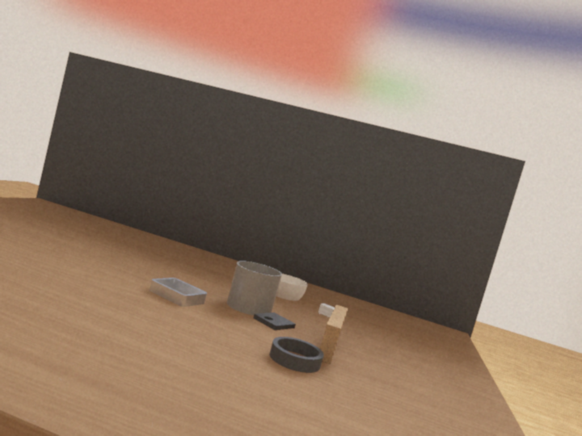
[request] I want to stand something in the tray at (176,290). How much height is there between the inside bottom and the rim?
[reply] Roughly 0.018 meters.
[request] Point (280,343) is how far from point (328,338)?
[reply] Roughly 0.086 meters.
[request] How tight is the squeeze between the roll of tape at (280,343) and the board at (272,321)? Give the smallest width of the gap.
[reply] Roughly 0.092 meters.
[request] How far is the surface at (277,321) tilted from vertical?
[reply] Roughly 89 degrees.
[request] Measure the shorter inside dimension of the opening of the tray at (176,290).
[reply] Roughly 0.062 meters.
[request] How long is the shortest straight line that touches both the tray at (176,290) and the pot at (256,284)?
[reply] Roughly 0.058 meters.
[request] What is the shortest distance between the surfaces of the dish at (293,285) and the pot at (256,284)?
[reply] Roughly 0.112 meters.
